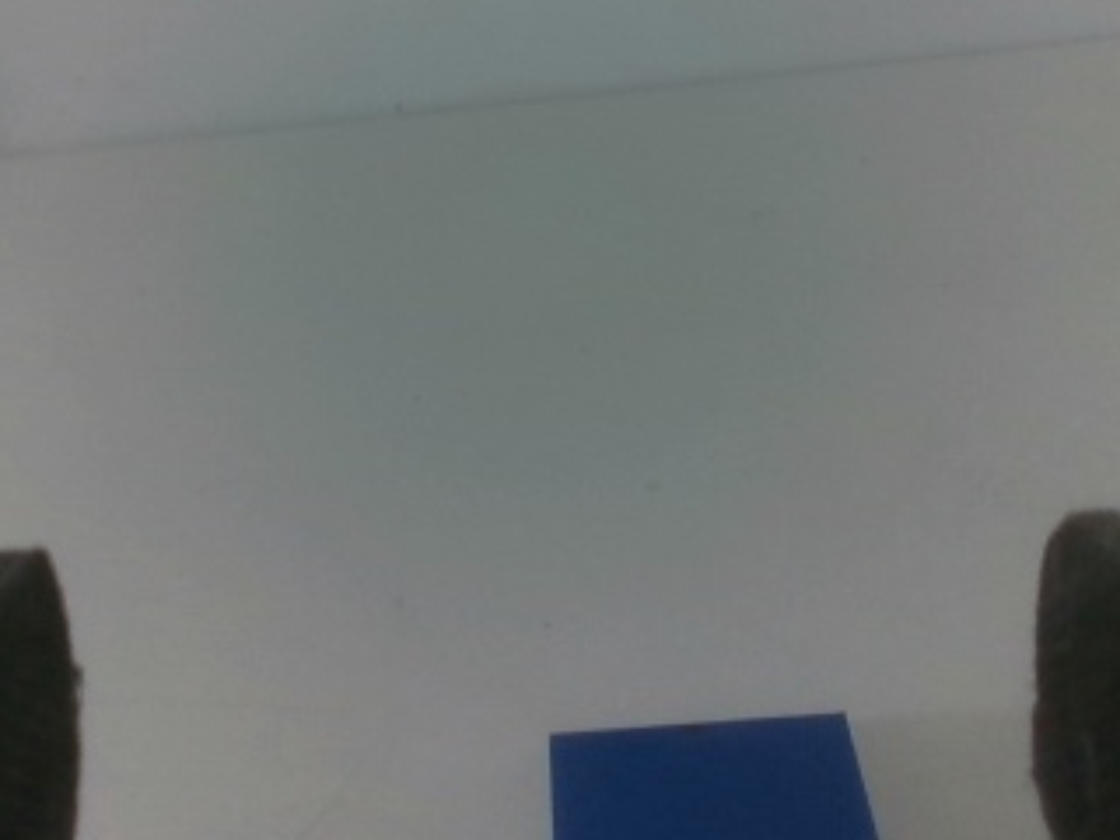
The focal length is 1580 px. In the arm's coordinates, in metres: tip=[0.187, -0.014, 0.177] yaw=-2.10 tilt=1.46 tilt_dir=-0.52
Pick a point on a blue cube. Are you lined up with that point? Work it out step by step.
Blue cube: pixel (719, 796)
Spot straight below the gripper: below the picture
Gap right in the picture ≈ 0.019 m
Gap up in the picture ≈ 0.094 m
Picture right, in the arm's axes = (cos(yaw), sin(yaw)) = (cos(-2.10), sin(-2.10)) = (-0.505, -0.863)
Picture up, in the arm's axes = (-sin(yaw), cos(yaw)) = (0.863, -0.505)
Move = gap right * picture right + gap up * picture up = 0.019 * (-0.505, -0.863) + 0.094 * (0.863, -0.505) = (0.072, -0.064) m
New position = tip + move = (0.187, -0.014) + (0.072, -0.064) = (0.259, -0.078) m
Distance to move = sqrt(0.072^2 + (-0.064)^2) = 0.096 m
Lined up (within 0.02 m)? 0.096 >= 0.02, so no
